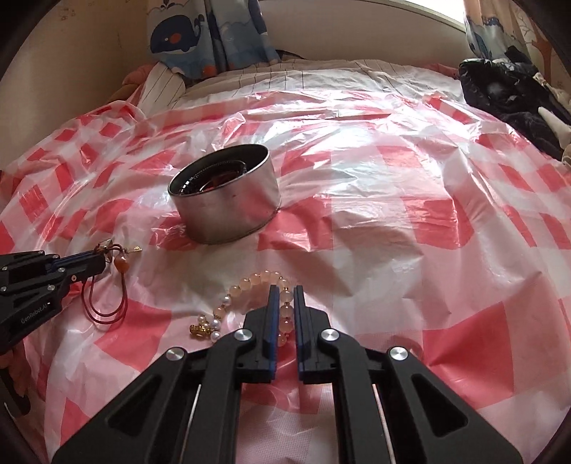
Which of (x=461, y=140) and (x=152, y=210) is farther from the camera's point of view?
(x=461, y=140)

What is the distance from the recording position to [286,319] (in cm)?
12.2

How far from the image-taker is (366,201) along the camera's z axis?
0.165m

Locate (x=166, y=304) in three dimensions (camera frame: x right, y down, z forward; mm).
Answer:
(-91, 49, 142)

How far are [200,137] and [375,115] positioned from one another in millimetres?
280

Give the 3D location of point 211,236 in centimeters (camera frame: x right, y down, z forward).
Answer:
(-6.3, -0.3, 17.5)

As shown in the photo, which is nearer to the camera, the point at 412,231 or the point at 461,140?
the point at 412,231

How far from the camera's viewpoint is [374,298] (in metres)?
0.123

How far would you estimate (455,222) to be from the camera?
13.4 cm

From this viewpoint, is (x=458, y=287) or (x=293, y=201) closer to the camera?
(x=458, y=287)

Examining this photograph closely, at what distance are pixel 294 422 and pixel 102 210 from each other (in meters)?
0.287

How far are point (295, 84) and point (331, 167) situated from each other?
1.706 ft

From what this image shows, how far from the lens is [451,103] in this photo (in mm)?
335

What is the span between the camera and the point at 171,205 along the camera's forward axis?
22.1cm

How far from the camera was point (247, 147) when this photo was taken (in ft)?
0.688

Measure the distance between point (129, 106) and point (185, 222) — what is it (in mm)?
590

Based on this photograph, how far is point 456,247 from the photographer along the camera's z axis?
12.2 centimetres
